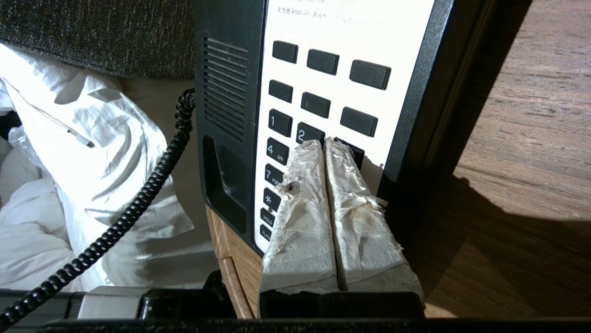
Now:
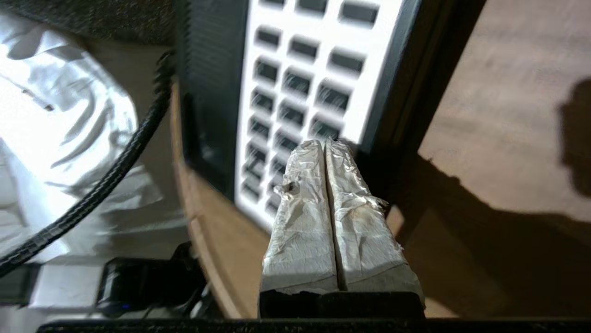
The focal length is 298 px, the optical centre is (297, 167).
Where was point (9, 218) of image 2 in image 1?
[57, 242]
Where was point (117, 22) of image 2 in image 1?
[151, 61]
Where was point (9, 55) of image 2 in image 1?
[56, 101]
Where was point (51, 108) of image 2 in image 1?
[93, 144]
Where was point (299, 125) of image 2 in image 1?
hidden
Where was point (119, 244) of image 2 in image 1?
[155, 273]
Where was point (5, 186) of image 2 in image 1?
[54, 211]
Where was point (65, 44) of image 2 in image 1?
[104, 86]
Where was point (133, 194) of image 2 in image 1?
[166, 224]
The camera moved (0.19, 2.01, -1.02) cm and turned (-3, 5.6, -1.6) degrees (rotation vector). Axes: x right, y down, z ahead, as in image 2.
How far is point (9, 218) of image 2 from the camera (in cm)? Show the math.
In image 1: (57, 242)
Lens distortion: small
Without the rotation = (57, 242) rotated by (3, -5.6, 1.6) degrees = (6, 224)
Disparity in y = 224 - 218 = 6 px, too small to triangulate
Depth ~ 93.9 cm
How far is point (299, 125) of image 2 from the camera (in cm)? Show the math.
In image 1: hidden, so can't triangulate
Depth ~ 14.7 cm
